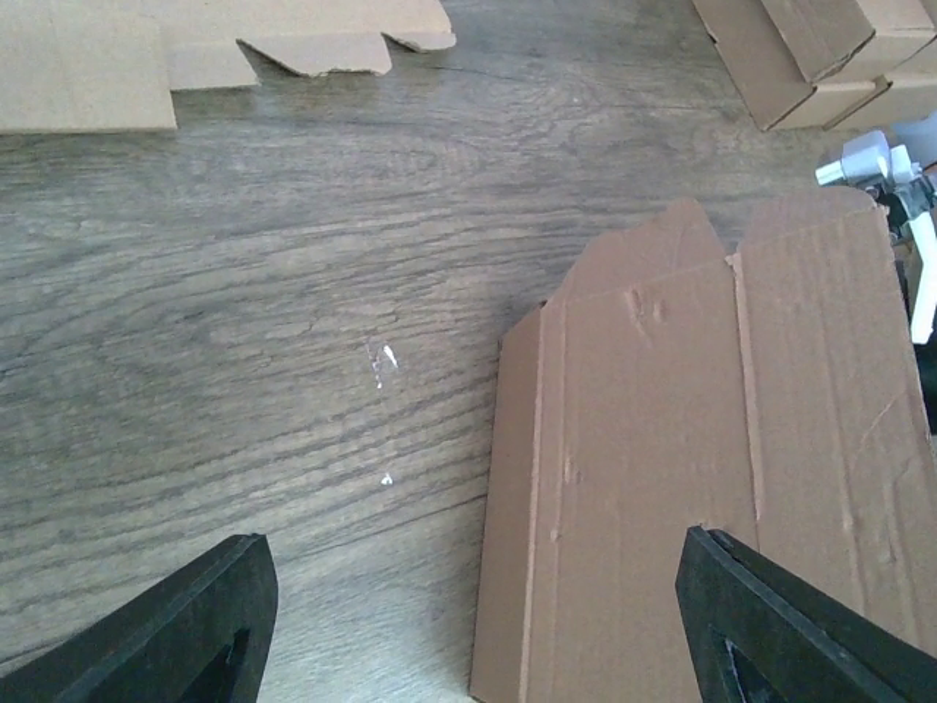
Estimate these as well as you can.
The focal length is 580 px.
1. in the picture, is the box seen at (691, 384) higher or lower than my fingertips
The box seen at (691, 384) is higher in the picture.
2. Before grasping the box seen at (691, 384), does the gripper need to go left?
no
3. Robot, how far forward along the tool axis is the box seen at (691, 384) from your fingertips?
Still 11 centimetres.
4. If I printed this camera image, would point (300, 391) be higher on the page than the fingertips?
Yes.
